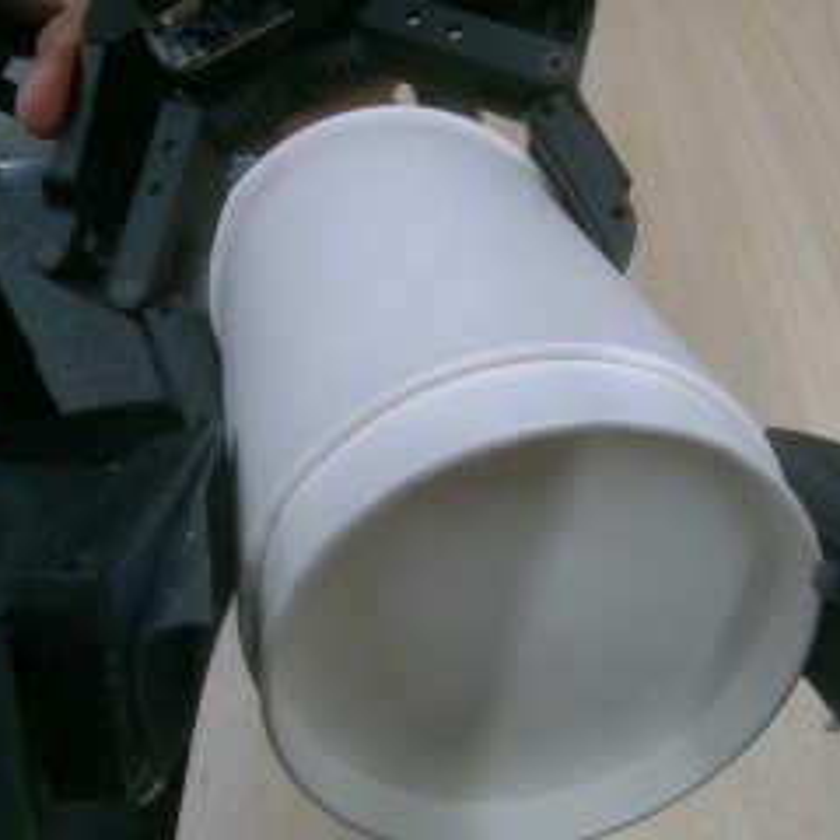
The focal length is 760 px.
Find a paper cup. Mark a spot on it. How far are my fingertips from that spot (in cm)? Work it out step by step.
Where the fingertips would meet: pixel (478, 464), depth: about 11.2 cm
Paper cup: pixel (530, 544), depth: about 7.5 cm
Ahead = object depth - fingertip depth = 7.5 - 11.2 = -3.7 cm
Right of the fingertips: about 0.2 cm
Down from the fingertips: about 0.6 cm
Total distance = sqrt(ahead^2 + right^2 + down^2) = sqrt((-3.7)^2 + 0.2^2 + 0.6^2) = 3.8 cm
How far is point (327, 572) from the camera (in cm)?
7.2
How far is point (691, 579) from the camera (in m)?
0.079
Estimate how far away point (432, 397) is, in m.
0.070
